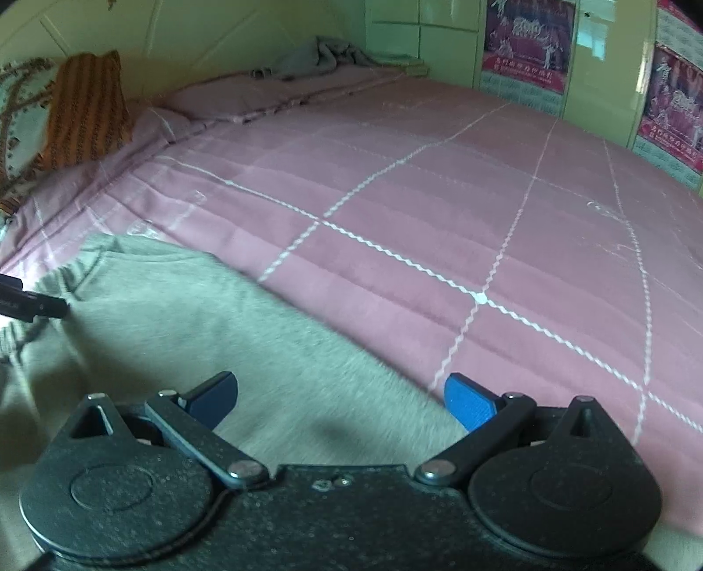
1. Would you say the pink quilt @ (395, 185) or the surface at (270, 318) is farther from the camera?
pink quilt @ (395, 185)
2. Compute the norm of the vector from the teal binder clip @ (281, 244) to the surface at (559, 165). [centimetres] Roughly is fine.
Not in the image
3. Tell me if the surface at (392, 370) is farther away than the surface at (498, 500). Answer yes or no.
Yes
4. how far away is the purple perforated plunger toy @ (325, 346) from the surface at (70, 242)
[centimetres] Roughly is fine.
Not in the image
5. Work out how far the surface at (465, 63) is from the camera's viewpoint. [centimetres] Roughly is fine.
118
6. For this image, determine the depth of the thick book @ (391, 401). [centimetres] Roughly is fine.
Not in this picture
